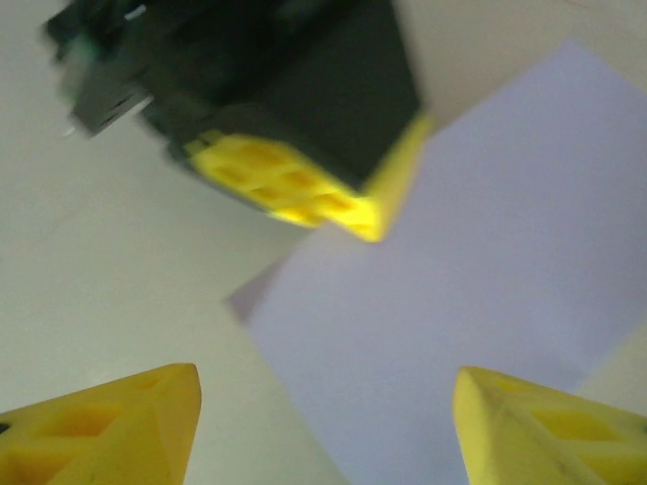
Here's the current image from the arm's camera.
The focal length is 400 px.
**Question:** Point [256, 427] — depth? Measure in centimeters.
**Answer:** 13.9 cm

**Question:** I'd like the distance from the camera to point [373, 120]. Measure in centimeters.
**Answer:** 9.6 cm

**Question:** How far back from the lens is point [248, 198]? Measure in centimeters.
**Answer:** 12.7 cm

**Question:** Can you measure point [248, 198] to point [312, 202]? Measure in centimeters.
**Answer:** 2.5 cm

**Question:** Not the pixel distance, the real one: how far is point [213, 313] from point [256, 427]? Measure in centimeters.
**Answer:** 4.6 cm

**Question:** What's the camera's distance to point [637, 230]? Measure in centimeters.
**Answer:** 15.8 cm

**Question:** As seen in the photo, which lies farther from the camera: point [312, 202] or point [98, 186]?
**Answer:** Point [98, 186]

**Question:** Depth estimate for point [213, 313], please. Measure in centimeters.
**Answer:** 15.8 cm

